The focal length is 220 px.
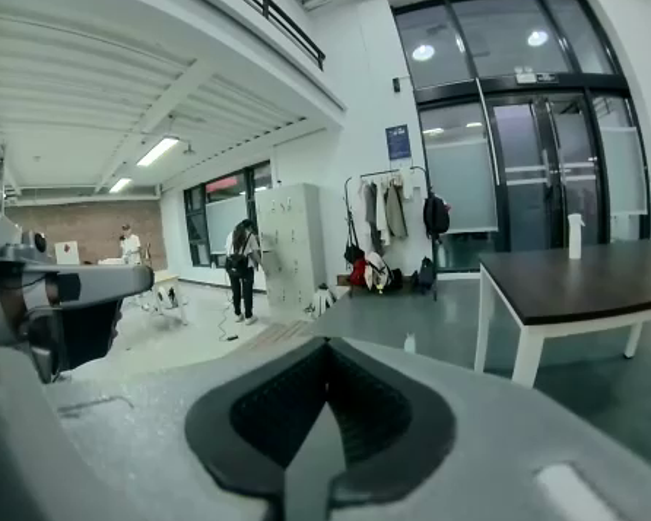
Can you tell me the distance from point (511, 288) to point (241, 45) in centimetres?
217.0

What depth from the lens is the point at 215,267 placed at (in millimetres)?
4721

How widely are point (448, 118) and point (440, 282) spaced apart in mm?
2210

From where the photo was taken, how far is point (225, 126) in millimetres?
2662

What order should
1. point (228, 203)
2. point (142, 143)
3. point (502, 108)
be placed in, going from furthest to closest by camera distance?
point (228, 203) > point (142, 143) > point (502, 108)

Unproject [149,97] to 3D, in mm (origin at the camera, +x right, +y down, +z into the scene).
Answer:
(-1909, -1663, 1583)

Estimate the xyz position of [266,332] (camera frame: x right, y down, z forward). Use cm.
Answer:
(-66.0, 81.4, 243.7)

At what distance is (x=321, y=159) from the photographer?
2964mm

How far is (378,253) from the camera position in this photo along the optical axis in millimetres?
2666

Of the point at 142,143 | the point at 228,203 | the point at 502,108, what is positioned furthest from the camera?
the point at 228,203

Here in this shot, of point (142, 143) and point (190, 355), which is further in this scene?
point (142, 143)

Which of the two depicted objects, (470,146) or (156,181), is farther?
(156,181)

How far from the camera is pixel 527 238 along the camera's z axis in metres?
2.295

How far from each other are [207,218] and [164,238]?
6.290 feet

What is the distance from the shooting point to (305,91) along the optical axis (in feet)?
6.212

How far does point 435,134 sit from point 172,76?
3165 mm

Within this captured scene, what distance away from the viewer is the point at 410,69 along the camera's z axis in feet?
7.612

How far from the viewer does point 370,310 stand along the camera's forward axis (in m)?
2.318

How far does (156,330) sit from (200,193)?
332.0 cm

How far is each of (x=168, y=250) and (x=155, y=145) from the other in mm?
4129

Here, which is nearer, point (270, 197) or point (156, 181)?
point (270, 197)

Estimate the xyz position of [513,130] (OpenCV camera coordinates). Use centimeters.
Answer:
(245.5, -159.6, 201.5)

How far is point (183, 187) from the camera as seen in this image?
4.731 meters
